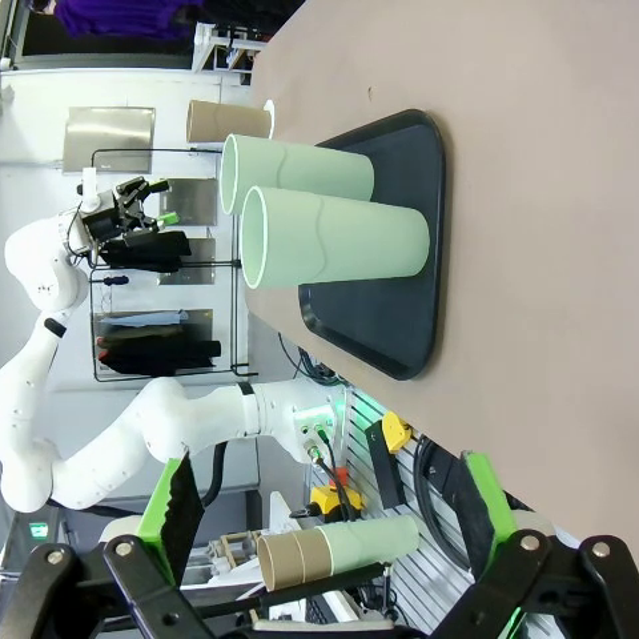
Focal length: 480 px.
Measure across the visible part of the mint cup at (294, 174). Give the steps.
Physical span ≈ 17.2 cm
Edges: (220, 174), (373, 174)
Span in the image = 373 - 220 = 153 px
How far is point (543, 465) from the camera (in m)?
0.312
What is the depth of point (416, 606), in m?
0.725
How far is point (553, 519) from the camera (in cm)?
29.8
